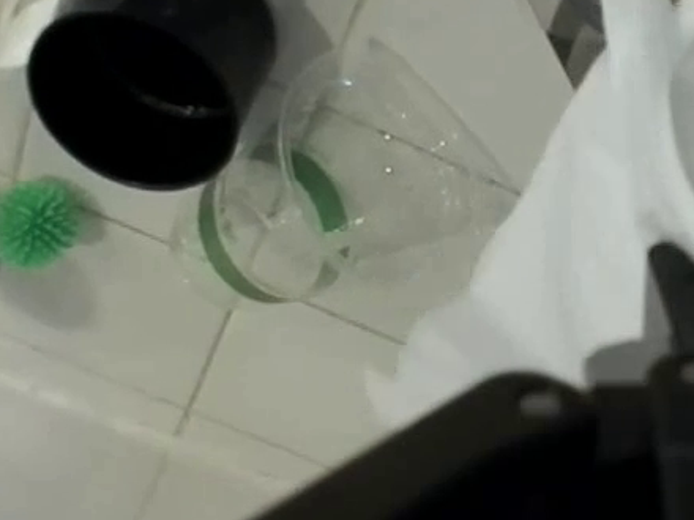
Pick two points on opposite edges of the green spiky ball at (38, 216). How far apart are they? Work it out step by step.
True size ≈ 3.8 cm
Edge pixels: (38, 180), (38, 267)
Apparent size = 267 − 180 = 87 px
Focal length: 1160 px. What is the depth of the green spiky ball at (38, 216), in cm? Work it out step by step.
Depth = focal length × true size ÷ apparent size = 1160 × 3.8 ÷ 87 = 50.7 cm
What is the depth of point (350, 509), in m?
0.103
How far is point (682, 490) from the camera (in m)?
0.099
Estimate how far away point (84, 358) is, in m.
0.599
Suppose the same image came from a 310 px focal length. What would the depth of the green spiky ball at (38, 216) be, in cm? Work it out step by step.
Depth = focal length × true size ÷ apparent size = 310 × 3.8 ÷ 87 = 13.5 cm
